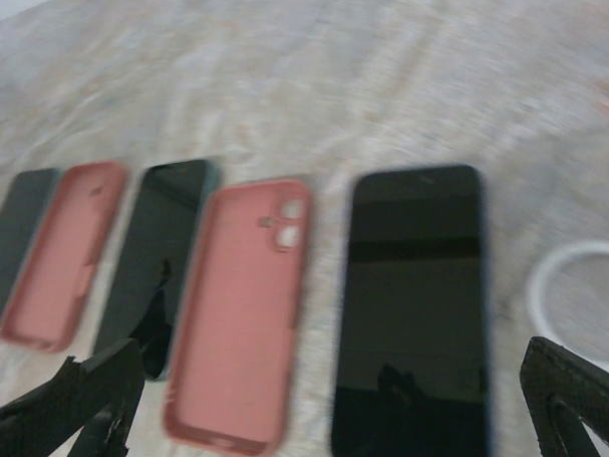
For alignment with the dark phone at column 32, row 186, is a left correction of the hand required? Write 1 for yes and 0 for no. 1
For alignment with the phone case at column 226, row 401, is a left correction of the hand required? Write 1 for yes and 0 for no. 1
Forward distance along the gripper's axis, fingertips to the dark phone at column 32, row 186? Still 10.0 in.
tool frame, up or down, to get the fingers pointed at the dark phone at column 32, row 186 Shift down.
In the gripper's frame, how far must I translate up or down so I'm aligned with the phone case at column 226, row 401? You'd move 4.3 in down.
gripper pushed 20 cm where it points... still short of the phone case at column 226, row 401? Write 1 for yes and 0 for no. 0
